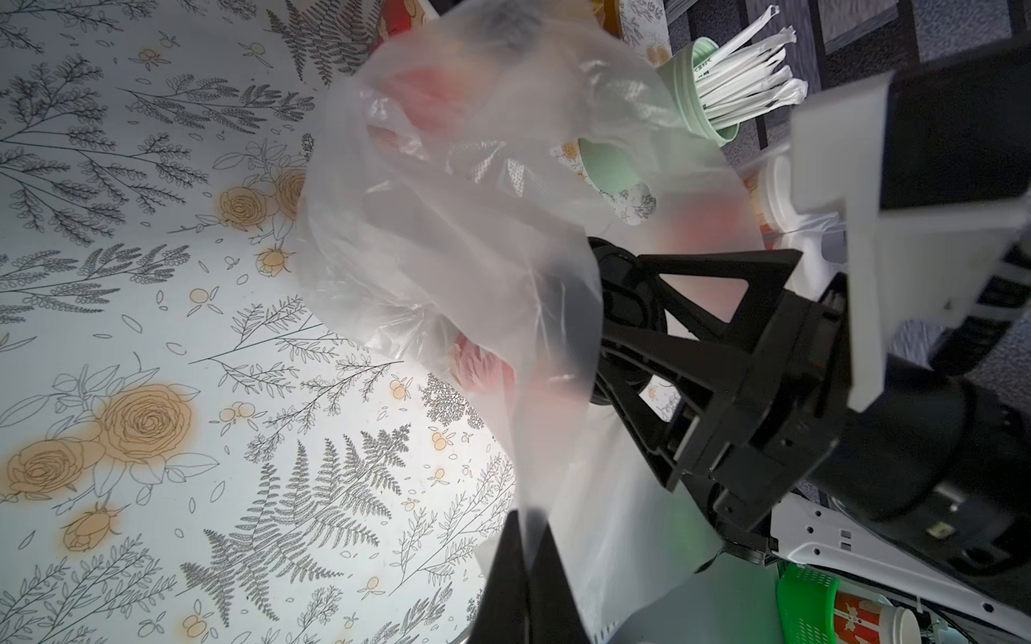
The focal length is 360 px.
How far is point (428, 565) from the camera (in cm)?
31.6
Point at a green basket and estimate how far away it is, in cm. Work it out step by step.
Location: (800, 609)
Opposite edges: (777, 603), (833, 606)
Apparent size = sqrt((833 - 777)**2 + (606 - 603)**2) = 56 px
Physical size ~ 9.9 cm
Distance from the camera = focal length * physical size / apparent size = 360 * 9.9 / 56 = 63.6 cm
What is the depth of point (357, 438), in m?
0.290
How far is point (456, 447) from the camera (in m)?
0.341
